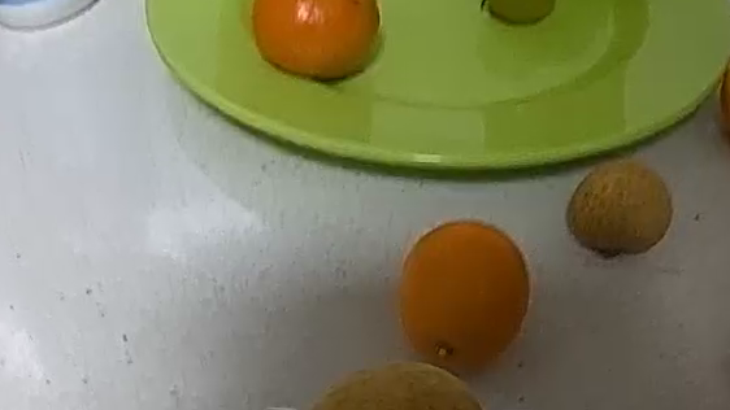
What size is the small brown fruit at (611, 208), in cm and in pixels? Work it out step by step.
Physical size ≈ 2.9 cm
Opposite edges: (567, 213), (672, 202)
Size in pixels = √((672 - 567)² + (213 - 202)²) = 106 px
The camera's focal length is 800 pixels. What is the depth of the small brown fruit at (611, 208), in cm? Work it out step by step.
Distance from the camera = focal length × physical size / size in pixels = 800 × 2.9 / 106 = 21.9 cm
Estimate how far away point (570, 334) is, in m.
0.202
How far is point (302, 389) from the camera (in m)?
0.190
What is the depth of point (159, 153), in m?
0.248
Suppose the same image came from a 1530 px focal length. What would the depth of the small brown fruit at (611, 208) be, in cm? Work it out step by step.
Distance from the camera = focal length × physical size / size in pixels = 1530 × 2.9 / 106 = 41.9 cm
